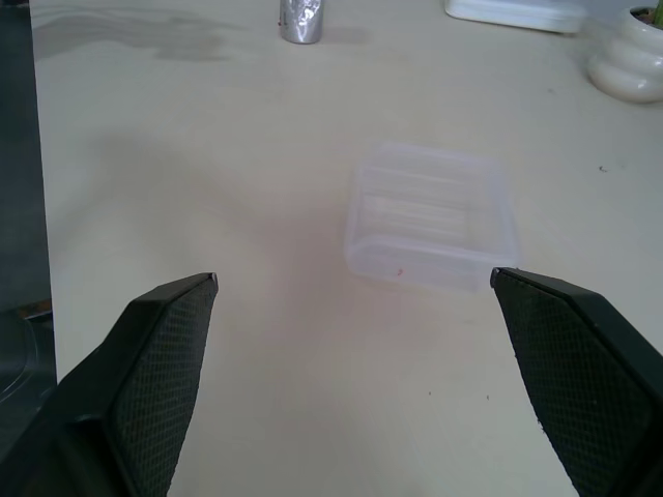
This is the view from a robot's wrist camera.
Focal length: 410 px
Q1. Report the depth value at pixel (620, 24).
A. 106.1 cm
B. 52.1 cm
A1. B. 52.1 cm

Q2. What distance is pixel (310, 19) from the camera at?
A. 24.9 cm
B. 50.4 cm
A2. B. 50.4 cm

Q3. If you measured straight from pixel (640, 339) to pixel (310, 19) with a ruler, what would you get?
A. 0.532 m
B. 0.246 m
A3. A. 0.532 m

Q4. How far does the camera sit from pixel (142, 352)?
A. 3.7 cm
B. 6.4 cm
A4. B. 6.4 cm

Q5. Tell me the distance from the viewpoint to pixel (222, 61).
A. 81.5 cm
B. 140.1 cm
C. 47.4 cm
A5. C. 47.4 cm

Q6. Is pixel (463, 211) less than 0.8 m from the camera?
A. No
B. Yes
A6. B. Yes

